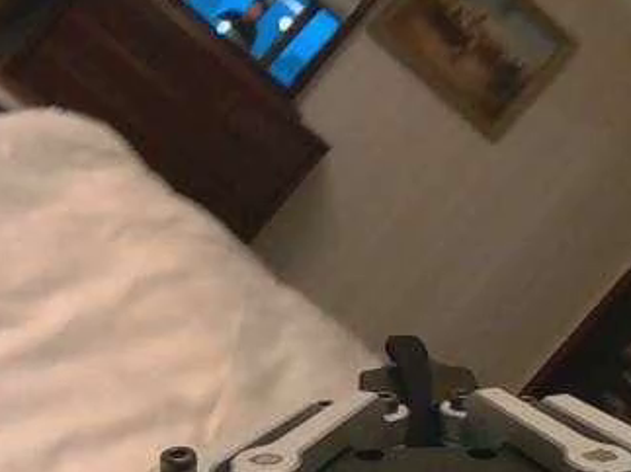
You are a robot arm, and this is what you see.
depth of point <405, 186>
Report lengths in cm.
359.9 cm, roughly.
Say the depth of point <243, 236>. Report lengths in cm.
Depth: 311.1 cm.
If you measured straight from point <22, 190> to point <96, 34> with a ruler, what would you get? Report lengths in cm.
Roughly 209.9 cm.
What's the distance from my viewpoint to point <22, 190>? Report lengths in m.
Point <22, 190> sits about 1.010 m away.
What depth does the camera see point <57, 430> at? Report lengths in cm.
Depth: 61.7 cm.
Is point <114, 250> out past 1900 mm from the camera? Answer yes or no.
no
